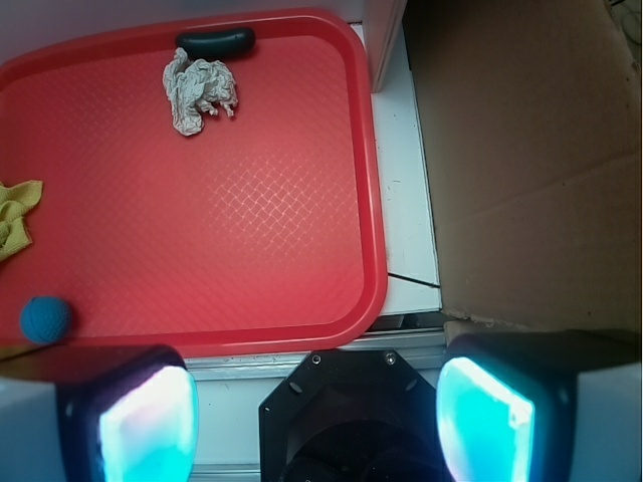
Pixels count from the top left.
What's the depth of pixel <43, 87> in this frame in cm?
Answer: 31.2 centimetres, roughly.
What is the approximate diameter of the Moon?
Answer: About 3,475 kilometres.
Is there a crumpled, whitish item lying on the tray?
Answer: Yes, there is.
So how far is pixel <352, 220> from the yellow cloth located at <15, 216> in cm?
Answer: My estimate is 31.8 centimetres.
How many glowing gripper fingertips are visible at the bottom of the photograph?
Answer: Two fingertips.
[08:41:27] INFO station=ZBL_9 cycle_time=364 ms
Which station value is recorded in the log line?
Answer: The recorded station value is ZBL_9.
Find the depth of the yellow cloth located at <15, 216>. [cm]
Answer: Approximately 29.3 centimetres.
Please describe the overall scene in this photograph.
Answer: A red tray with a textured surface holds a dark elongated object, a crumpled whitish item, a yellow cloth and a blue ball. Brown cardboard stands to the right of the tray. Parts of a black gripper with two brightly glowing, bluish fingertips are visible along the bottom of the view.
